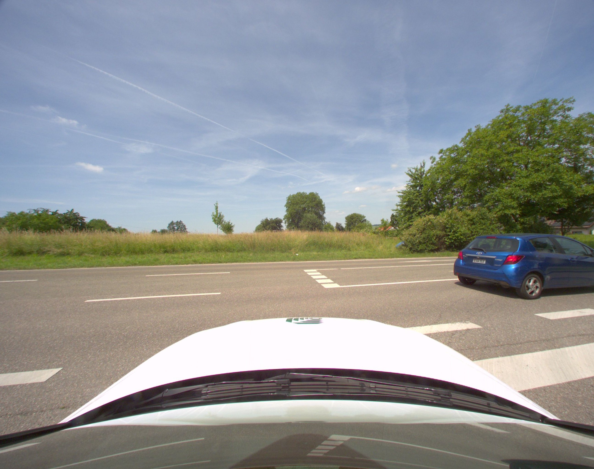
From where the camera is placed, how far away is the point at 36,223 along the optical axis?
1675 inches

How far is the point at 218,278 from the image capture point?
737 centimetres

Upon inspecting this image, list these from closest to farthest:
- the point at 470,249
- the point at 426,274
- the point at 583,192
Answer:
the point at 470,249 < the point at 426,274 < the point at 583,192

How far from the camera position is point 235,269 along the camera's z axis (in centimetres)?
939

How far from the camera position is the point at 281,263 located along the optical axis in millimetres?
11480

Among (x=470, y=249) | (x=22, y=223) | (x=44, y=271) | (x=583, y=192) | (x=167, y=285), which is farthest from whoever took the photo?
(x=22, y=223)

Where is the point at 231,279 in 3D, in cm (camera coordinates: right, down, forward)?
(-230, 151, 732)

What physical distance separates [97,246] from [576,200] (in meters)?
33.4

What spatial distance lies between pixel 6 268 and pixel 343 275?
14.7 metres

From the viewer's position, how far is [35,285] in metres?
6.51

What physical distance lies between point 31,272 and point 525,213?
3039cm

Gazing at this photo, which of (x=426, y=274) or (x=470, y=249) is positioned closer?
(x=470, y=249)

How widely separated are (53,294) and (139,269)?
3967mm

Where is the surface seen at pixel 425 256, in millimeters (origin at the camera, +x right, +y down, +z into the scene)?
(7926, 1473, 14203)

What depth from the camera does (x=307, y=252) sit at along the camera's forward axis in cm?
1437

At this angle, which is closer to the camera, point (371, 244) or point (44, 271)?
point (44, 271)

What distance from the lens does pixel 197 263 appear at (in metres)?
11.5

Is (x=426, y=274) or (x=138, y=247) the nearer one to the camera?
(x=426, y=274)

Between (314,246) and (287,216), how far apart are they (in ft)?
200

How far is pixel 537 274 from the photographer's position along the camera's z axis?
5.12m

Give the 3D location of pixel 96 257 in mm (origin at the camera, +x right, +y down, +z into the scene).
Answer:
(-11005, 1289, 11958)

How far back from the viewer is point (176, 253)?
13108 mm

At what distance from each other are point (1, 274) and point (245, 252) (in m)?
9.58
